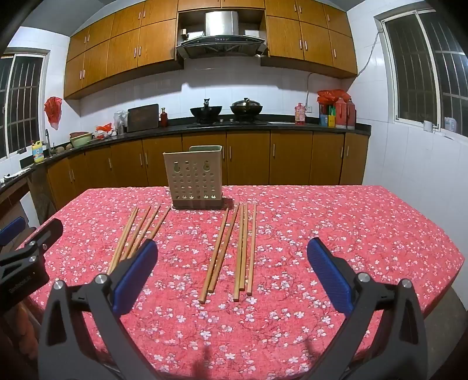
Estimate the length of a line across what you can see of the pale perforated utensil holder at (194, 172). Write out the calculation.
Physical span ~ 12.9 cm
Edges: (167, 178), (221, 177)
Span in pixels = sqrt((221 - 167)**2 + (178 - 177)**2) = 54 px
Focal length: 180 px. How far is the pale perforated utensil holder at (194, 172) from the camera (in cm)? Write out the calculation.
Distance from the camera = focal length * physical span / span in pixels = 180 * 12.9 / 54 = 43.0 cm
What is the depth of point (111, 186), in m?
1.548
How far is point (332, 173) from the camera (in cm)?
163.4
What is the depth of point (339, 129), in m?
1.472
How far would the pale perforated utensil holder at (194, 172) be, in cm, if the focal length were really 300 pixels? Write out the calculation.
Distance from the camera = focal length * physical span / span in pixels = 300 * 12.9 / 54 = 71.7 cm
